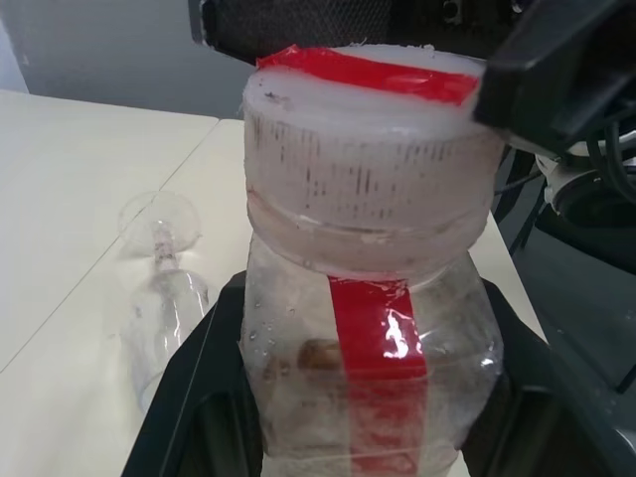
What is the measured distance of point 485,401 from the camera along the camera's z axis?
0.200ft

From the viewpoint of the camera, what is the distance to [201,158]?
50.7 cm

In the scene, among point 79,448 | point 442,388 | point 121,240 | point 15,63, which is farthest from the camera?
point 15,63

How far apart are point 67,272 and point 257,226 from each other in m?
0.34

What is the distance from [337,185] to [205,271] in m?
0.31

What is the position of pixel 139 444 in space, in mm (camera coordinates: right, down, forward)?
(-25, 28, 53)

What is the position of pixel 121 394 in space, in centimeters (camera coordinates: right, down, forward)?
(-13.0, 10.0, 25.2)

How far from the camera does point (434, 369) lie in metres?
0.06

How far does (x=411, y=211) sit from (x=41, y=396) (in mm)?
292

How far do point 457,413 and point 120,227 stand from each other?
1.271ft

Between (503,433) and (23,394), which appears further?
(23,394)

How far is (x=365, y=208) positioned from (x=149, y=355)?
268 mm

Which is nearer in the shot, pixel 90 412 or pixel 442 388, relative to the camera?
pixel 442 388

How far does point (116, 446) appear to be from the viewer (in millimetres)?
227

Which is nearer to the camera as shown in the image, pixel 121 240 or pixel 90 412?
pixel 90 412

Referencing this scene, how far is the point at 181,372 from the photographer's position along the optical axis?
0.06 m

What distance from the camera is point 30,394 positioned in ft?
0.82

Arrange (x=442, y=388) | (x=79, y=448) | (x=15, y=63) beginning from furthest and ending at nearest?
1. (x=15, y=63)
2. (x=79, y=448)
3. (x=442, y=388)

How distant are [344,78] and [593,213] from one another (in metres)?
0.27

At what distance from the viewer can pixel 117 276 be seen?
1.085 feet

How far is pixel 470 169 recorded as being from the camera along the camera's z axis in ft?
0.18

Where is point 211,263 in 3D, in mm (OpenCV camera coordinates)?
(-97, 21, 346)

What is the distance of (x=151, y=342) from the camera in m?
0.28
